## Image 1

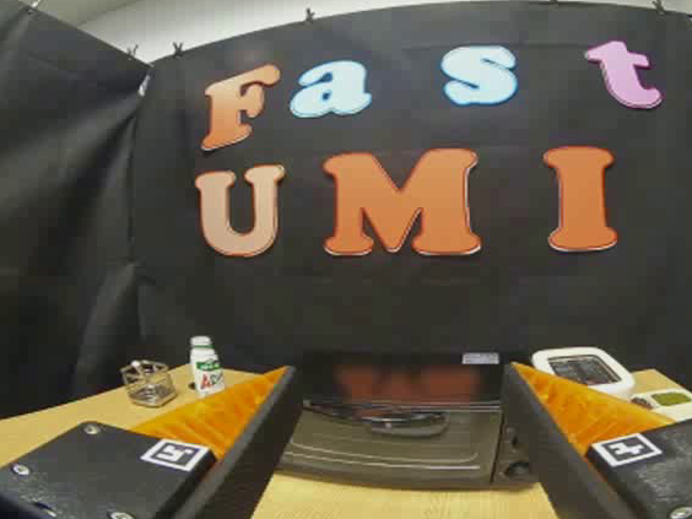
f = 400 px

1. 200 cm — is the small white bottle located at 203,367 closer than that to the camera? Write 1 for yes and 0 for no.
1
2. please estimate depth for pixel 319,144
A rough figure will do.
101 cm
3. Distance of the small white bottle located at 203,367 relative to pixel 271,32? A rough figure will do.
112 cm
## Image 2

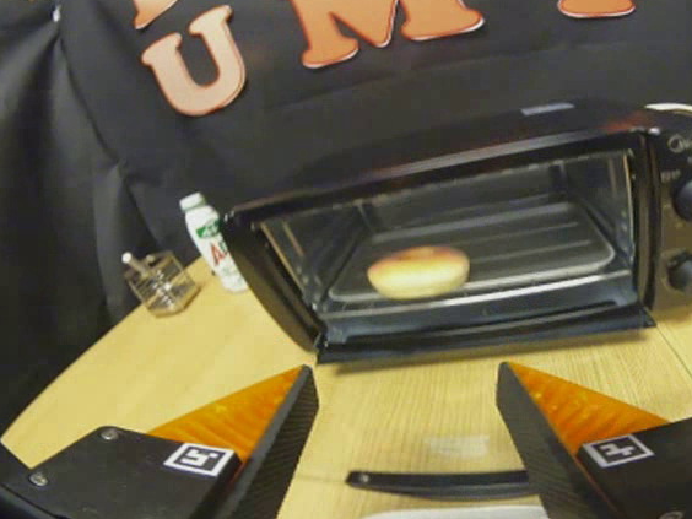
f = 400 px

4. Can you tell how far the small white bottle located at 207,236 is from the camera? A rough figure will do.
65 cm
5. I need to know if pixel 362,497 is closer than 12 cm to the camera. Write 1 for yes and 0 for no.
0
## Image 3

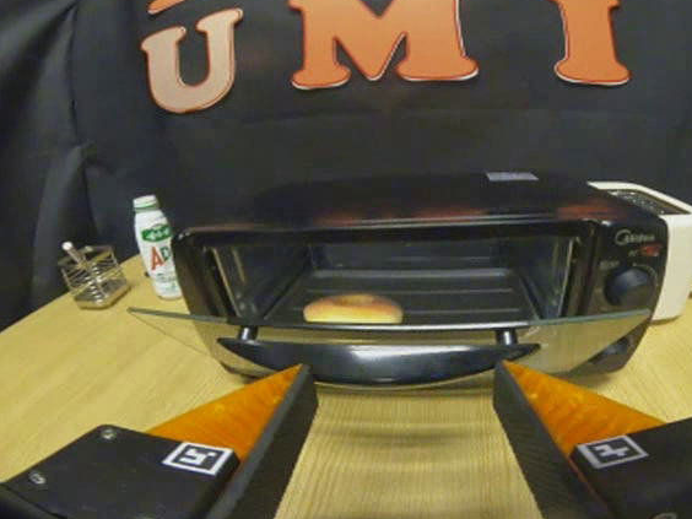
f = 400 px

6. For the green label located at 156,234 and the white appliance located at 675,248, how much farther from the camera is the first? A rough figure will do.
31 cm
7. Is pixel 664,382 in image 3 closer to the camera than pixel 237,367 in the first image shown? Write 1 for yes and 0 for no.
1
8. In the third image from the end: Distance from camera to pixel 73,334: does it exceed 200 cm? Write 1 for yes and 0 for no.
0
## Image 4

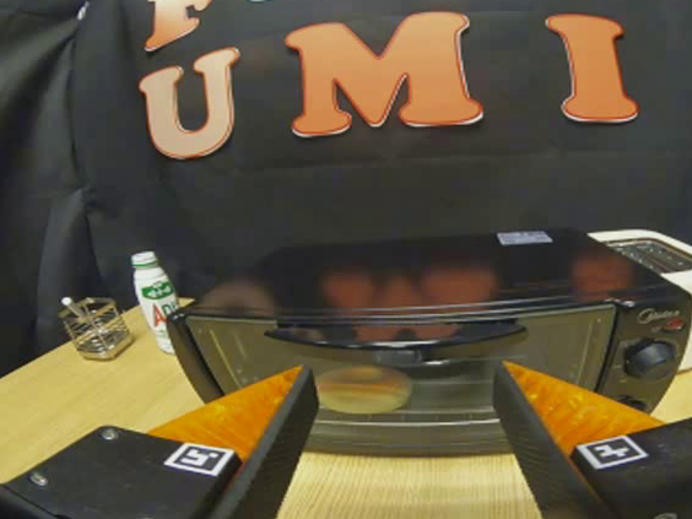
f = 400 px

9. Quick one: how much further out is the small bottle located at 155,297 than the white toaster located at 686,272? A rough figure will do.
32 cm
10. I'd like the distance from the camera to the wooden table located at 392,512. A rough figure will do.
24 cm
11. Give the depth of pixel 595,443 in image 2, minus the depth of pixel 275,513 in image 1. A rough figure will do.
-33 cm
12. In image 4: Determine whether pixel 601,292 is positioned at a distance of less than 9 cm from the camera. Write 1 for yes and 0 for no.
0
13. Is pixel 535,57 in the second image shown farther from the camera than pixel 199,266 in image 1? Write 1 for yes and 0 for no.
0
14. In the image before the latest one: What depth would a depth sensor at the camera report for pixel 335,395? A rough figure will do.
35 cm
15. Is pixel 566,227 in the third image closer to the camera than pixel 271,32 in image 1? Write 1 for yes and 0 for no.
1
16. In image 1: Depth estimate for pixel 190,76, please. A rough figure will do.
119 cm
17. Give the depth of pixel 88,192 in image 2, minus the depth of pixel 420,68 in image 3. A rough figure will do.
37 cm
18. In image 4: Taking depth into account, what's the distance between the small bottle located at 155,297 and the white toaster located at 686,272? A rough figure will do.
71 cm
